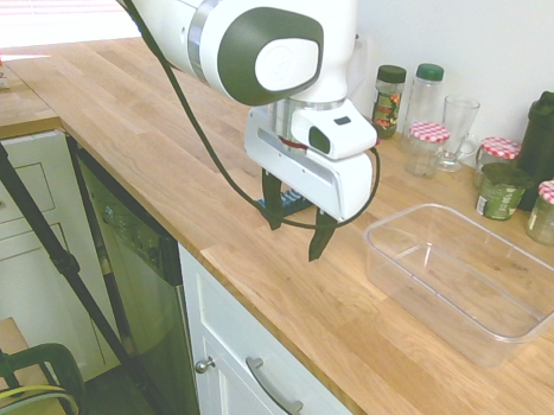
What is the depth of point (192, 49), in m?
0.413
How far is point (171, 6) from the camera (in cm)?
42.3
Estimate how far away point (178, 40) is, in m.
0.424
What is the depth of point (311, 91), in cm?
48.0
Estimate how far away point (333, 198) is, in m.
0.531
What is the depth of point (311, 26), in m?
0.412
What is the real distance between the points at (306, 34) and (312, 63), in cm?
2.7
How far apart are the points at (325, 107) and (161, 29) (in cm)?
17.3
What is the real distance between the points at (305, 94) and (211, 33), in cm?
11.8
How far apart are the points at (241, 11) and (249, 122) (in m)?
0.221
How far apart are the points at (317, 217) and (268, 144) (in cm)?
11.2
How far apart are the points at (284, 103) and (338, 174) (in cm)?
9.5
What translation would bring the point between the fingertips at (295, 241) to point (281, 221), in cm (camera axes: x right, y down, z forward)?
-2.2, -3.0, 1.9
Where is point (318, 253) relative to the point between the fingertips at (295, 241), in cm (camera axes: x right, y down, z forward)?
3.3, 1.7, -3.5
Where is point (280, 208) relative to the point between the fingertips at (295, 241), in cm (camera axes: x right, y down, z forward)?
-2.2, -4.7, 0.2
